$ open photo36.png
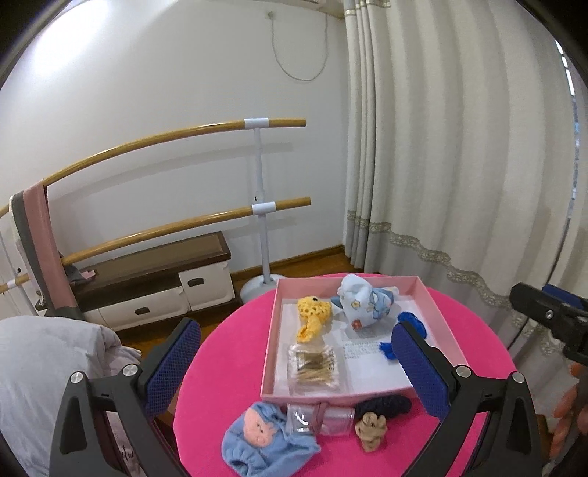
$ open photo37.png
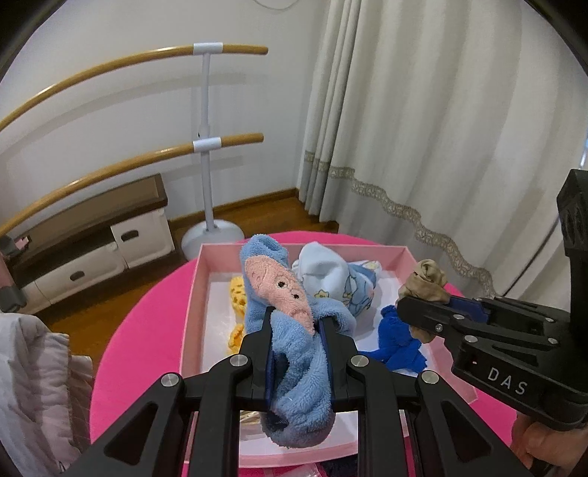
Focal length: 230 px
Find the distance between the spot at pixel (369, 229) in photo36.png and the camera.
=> 145.0 centimetres from the camera.
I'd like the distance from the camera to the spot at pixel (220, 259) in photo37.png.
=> Somewhere near 29.5 centimetres.
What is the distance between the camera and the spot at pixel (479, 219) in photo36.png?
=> 75.6 centimetres or so.
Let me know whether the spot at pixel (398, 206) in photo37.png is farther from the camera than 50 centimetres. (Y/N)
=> Y
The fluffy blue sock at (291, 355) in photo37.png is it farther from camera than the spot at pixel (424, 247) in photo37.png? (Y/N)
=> N
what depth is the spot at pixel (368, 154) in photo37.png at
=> The camera is 109.4 centimetres from the spot at pixel (368, 154) in photo37.png.
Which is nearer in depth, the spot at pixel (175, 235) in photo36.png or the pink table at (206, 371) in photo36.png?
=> I'd say the pink table at (206, 371) in photo36.png.
